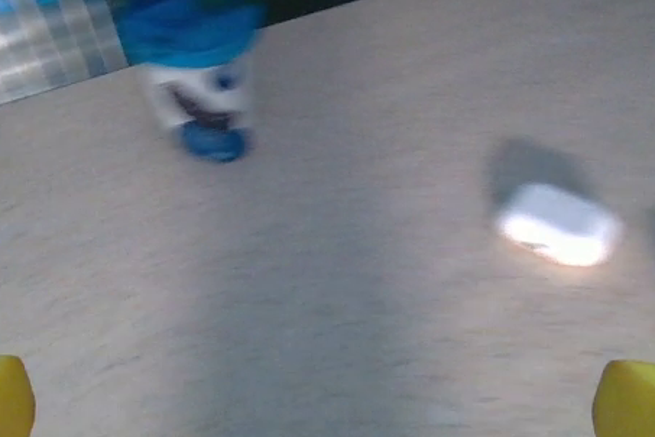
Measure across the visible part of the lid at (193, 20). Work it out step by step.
Actual size ≈ 9.1 cm
Opposite edges: (120, 20), (262, 20)
Size in the image = 262 - 120 = 142 px
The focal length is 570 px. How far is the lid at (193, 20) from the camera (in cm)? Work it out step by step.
Depth = focal length × actual size / size in the image = 570 × 9.1 / 142 = 36.5 cm
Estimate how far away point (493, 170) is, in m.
0.379
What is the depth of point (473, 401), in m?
0.263
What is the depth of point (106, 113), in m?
0.484
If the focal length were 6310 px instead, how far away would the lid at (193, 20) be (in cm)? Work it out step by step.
Depth = focal length × actual size / size in the image = 6310 × 9.1 / 142 = 404.4 cm
